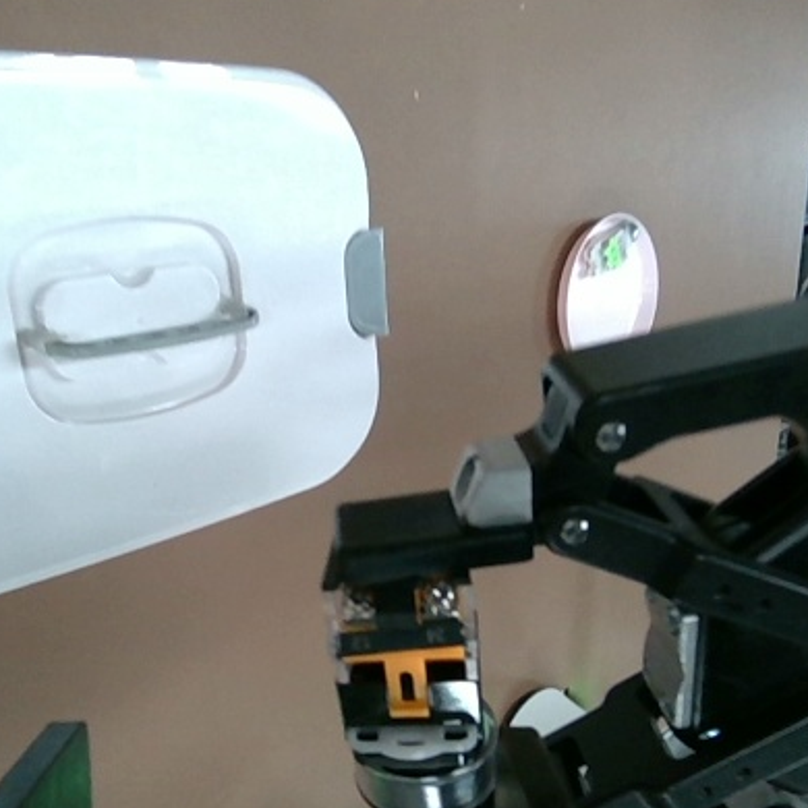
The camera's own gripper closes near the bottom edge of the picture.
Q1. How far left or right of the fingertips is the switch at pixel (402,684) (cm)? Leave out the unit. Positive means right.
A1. 2.2

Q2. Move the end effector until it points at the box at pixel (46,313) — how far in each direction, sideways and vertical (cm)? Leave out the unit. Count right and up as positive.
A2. [-12.6, 11.8]

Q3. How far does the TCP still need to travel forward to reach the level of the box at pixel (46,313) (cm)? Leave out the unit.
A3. 21.6

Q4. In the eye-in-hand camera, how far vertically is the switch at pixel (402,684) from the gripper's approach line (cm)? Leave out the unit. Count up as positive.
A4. 2.1

